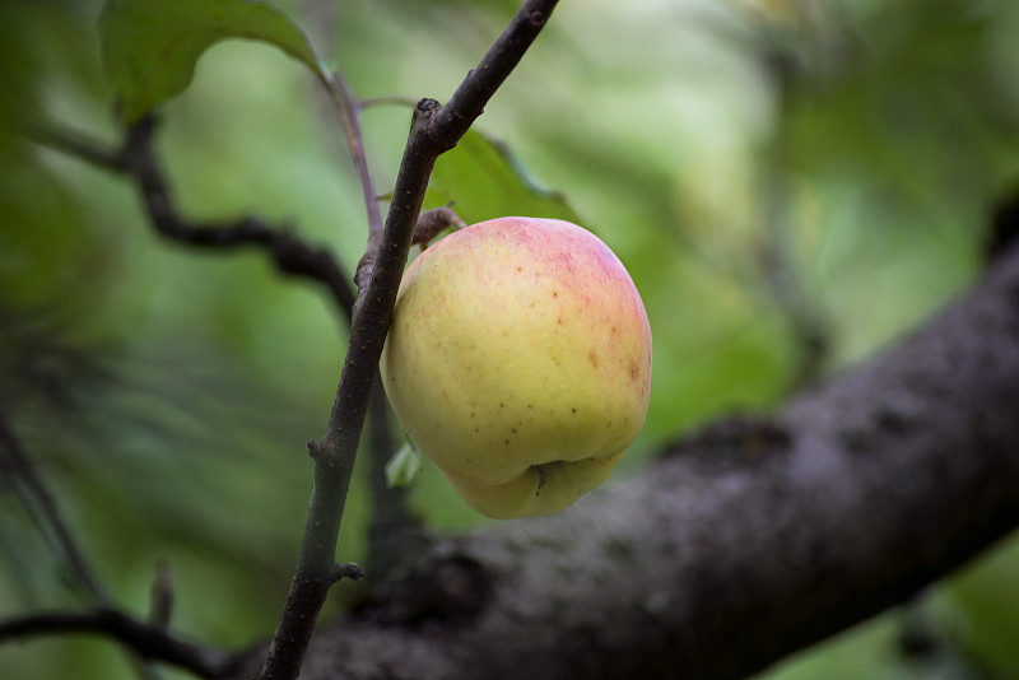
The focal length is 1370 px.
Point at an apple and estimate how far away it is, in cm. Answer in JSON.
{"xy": [519, 363], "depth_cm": 29.9}
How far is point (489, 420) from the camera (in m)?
0.301
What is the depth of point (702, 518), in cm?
51.2
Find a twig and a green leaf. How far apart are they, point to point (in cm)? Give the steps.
Twig: at (209, 231), depth ≈ 46.1 cm
Green leaf: at (492, 184), depth ≈ 36.5 cm
Gap in the image plane ≈ 9.7 cm
Depth gap = 46.1 - 36.5 = 9.6 cm
Total distance = √(gap in the image plane² + depth gap²) = √(9.7² + 9.6²) = 13.6 cm
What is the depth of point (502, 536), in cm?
48.0
